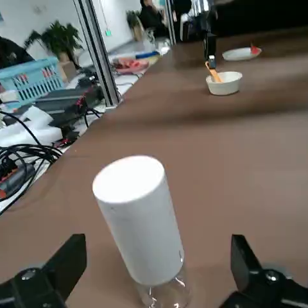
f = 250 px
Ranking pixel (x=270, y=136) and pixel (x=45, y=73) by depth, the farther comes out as pixel (x=45, y=73).
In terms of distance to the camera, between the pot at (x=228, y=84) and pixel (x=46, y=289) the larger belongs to the pot at (x=228, y=84).
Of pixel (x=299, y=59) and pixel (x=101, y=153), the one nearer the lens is pixel (x=101, y=153).
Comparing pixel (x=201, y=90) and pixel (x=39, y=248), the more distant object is pixel (x=201, y=90).
